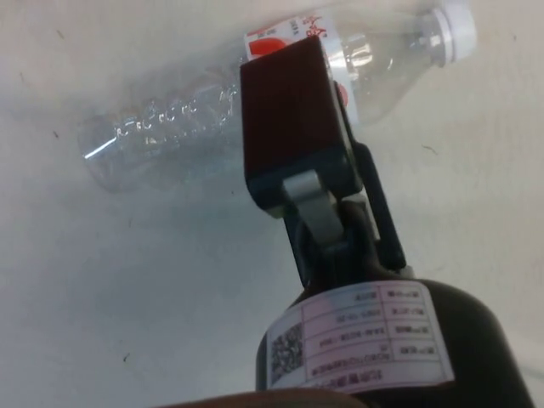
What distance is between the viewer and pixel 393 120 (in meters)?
0.357

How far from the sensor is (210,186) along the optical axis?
1.240ft

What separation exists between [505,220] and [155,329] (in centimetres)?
31.8

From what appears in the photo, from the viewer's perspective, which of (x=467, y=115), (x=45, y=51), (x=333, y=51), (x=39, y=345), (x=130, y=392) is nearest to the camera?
(x=333, y=51)

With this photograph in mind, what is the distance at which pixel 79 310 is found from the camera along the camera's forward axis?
0.451 m

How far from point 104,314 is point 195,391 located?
0.146 meters

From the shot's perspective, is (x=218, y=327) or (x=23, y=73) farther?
(x=218, y=327)

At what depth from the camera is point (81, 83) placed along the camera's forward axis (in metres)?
0.320

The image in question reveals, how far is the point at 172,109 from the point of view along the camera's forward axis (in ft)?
0.936

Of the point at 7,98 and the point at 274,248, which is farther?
the point at 274,248

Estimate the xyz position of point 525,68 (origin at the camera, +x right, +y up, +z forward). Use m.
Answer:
(0.165, 0.095, 0.342)

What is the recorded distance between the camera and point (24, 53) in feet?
1.000

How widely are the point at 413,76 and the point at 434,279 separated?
0.784 ft

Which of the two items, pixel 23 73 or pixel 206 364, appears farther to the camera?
pixel 206 364

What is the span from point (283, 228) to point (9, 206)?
0.201 m

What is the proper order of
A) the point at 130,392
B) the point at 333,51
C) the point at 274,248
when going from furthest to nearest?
the point at 130,392
the point at 274,248
the point at 333,51

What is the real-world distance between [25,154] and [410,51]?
0.253 meters

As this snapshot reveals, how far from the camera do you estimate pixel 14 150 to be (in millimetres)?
345

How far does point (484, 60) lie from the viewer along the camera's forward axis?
0.336 metres

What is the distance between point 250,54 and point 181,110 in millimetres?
49

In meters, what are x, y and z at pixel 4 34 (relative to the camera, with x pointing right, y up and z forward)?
(-0.153, 0.102, 0.297)

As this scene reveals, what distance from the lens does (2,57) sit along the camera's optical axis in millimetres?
305

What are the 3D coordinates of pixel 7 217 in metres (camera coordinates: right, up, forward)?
(-0.194, -0.003, 0.380)
